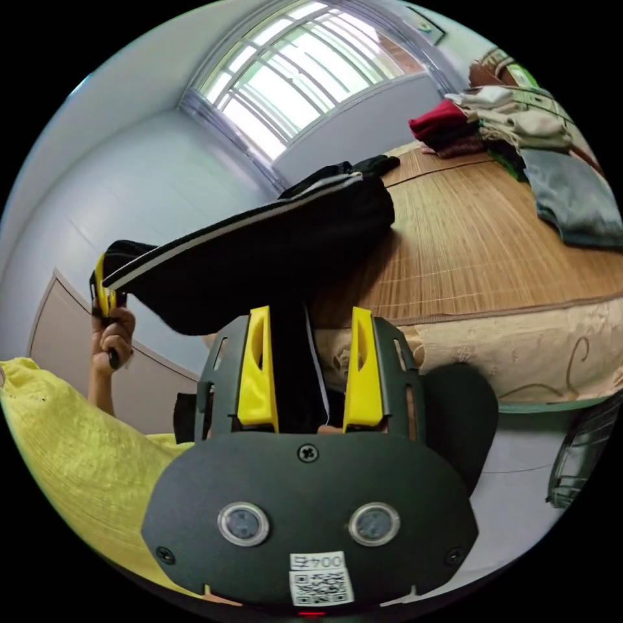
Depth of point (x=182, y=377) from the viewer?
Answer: About 1.28 m.
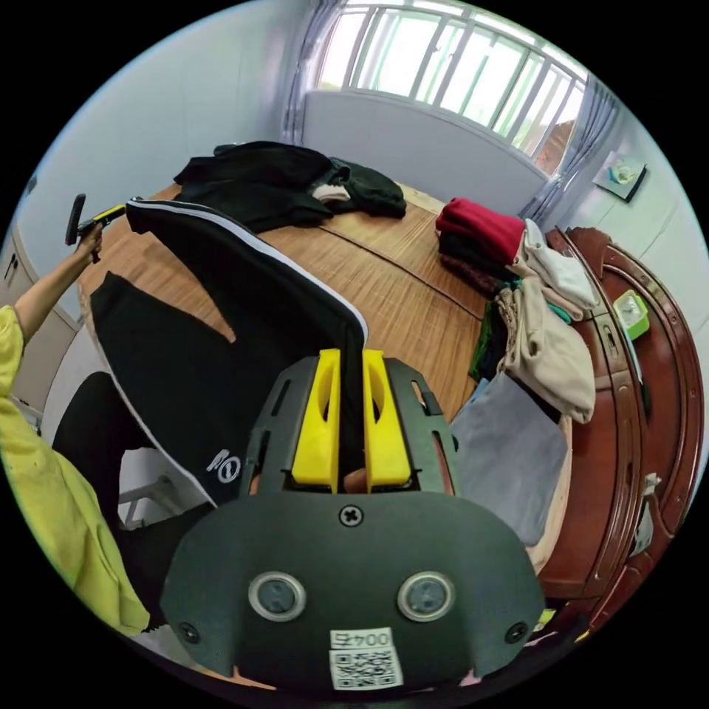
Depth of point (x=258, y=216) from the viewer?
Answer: About 0.50 m.
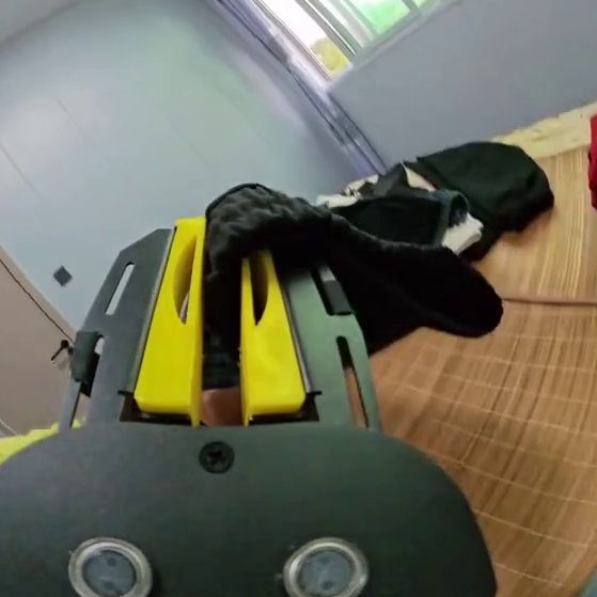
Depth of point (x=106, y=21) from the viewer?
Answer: About 1.21 m.
